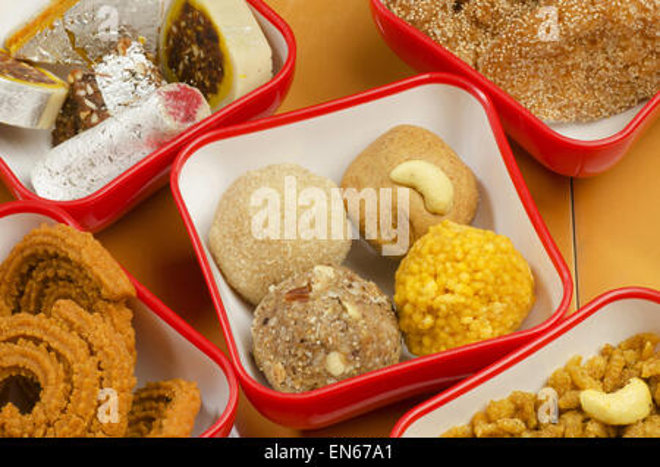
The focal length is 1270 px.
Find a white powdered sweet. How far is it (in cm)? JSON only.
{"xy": [118, 143], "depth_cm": 43.1}
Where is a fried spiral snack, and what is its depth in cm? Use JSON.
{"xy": [165, 410], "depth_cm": 37.9}
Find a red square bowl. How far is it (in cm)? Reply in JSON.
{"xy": [330, 160], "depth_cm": 45.6}
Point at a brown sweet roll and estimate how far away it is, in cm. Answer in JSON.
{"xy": [106, 90], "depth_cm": 44.9}
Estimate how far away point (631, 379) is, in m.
0.391
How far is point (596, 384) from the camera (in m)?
0.396
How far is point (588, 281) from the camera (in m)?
0.450
